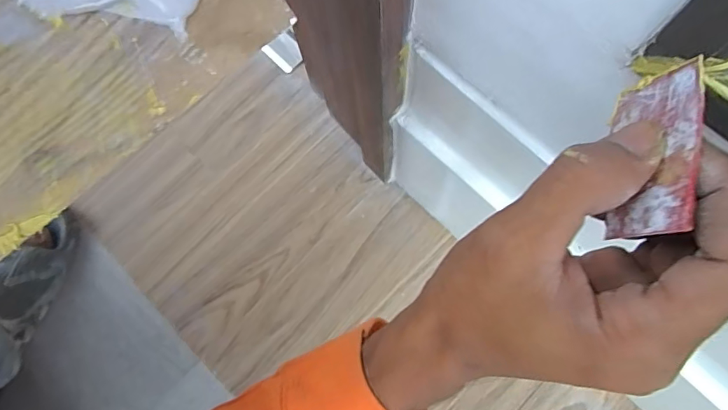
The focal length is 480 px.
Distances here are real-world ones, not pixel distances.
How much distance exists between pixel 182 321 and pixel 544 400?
1.364ft

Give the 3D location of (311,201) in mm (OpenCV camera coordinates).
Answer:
(-65, -4, 597)

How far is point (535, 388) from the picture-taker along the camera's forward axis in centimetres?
52.6

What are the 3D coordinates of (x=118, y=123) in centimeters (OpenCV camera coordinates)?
(-9.6, -3.2, 19.0)

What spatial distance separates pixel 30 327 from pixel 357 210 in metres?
0.399

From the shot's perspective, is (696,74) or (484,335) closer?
(696,74)

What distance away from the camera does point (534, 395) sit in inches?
20.69

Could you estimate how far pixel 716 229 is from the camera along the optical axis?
144 mm

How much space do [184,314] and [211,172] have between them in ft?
0.576

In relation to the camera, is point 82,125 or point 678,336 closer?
point 678,336

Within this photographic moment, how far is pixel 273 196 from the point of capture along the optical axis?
60.1 cm

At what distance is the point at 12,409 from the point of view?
550 mm

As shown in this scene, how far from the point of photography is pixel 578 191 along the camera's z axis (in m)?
0.158

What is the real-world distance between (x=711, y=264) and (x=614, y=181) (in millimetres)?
36

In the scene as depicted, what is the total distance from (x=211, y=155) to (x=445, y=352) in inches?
19.00

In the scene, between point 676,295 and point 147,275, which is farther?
point 147,275

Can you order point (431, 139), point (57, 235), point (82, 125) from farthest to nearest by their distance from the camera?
point (57, 235) > point (431, 139) > point (82, 125)

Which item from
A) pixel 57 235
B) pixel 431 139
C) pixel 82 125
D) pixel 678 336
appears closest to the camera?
pixel 678 336

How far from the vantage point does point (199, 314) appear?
1.868 feet

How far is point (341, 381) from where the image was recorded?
23.8 centimetres

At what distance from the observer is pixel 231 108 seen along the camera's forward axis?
0.632m

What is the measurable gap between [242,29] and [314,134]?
41.3 cm

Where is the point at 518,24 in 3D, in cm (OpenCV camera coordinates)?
(7.2, -8.4, 22.7)
